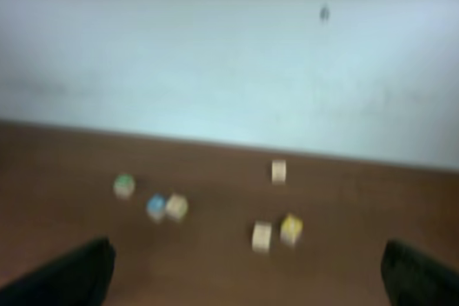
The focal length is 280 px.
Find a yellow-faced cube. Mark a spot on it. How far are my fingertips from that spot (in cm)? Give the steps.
Where the fingertips would meet: at (245, 252), depth ≈ 9.5 cm
Yellow-faced cube: at (292, 224), depth ≈ 52.6 cm
Forward = object depth - fingertip depth = 52.6 - 9.5 = 43.1 cm
Right of the fingertips ≈ 8.7 cm
Down from the fingertips ≈ 10.7 cm
Distance = √(forward² + right² + down²) = √(43.1² + 8.7² + 10.7²) = 45.3 cm
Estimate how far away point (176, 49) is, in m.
0.61
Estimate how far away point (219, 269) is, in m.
0.50
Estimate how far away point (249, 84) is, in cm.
63.0
